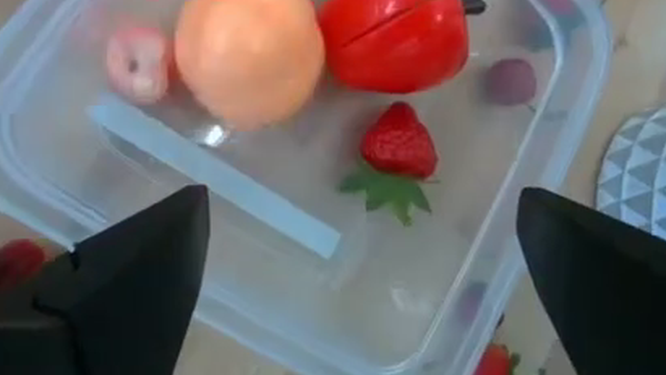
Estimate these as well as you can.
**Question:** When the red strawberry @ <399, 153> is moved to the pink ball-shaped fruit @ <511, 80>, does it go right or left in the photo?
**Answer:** right

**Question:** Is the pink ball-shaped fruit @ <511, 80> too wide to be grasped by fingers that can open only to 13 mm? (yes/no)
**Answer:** Yes.

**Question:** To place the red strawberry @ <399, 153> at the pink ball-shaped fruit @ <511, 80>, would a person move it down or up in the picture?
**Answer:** up

